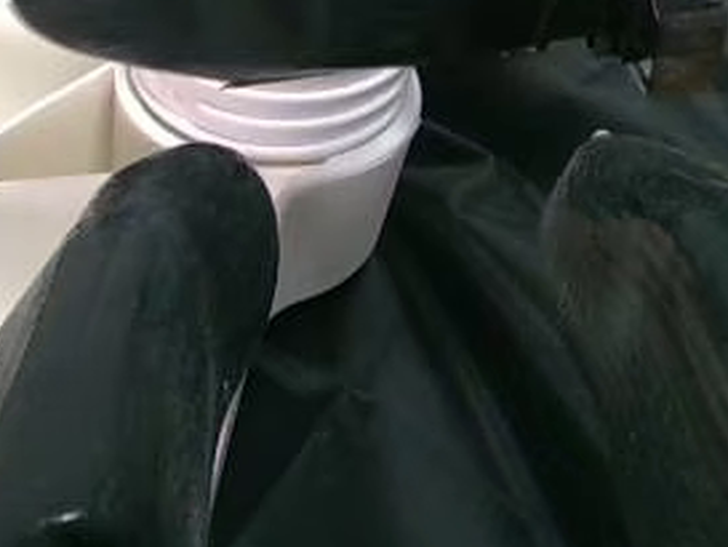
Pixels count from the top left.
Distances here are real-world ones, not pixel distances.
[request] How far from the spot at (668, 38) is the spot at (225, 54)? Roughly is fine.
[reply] ~5 cm
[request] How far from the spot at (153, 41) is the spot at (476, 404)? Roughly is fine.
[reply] ~9 cm
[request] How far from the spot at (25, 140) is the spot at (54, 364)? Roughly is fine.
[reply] ~13 cm
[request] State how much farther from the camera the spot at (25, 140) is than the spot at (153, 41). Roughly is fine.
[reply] The spot at (25, 140) is farther by 6 cm.
